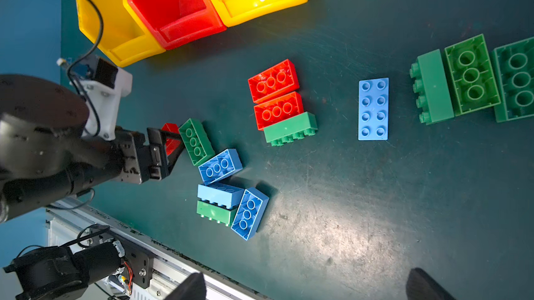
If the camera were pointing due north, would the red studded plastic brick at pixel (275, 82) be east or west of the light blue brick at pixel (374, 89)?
West
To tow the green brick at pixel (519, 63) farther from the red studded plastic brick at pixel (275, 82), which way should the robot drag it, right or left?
Right
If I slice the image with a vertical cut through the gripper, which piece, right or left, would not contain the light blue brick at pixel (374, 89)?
Left
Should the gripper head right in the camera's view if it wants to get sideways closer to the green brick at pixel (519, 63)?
Yes
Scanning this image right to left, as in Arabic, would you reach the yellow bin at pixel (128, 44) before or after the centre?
After
